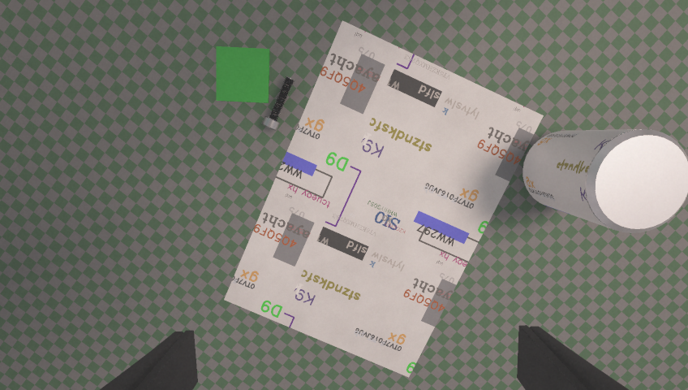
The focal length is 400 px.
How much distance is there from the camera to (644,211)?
11.01 inches

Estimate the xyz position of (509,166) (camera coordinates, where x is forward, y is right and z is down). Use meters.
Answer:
(0.385, 0.160, -0.027)

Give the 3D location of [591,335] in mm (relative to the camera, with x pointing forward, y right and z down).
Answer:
(411, 257, 146)

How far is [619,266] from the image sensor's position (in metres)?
0.400

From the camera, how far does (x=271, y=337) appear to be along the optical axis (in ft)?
1.353

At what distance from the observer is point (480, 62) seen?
1.216ft

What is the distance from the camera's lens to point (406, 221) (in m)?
0.393

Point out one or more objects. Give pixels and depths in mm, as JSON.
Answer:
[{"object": "can", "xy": [609, 176], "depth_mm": 276}, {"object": "bolt", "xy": [277, 106], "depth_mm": 367}, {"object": "tile", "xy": [242, 74], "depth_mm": 370}]

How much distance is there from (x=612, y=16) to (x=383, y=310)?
1.157ft

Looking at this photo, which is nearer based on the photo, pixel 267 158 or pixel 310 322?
pixel 267 158

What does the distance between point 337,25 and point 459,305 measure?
0.985 feet

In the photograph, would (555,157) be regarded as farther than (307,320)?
No

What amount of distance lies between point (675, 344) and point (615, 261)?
114 mm

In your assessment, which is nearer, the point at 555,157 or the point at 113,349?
the point at 555,157

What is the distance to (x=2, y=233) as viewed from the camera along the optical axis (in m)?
0.397

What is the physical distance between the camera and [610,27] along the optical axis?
1.199 ft

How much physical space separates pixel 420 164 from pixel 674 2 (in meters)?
0.271

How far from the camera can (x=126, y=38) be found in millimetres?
368
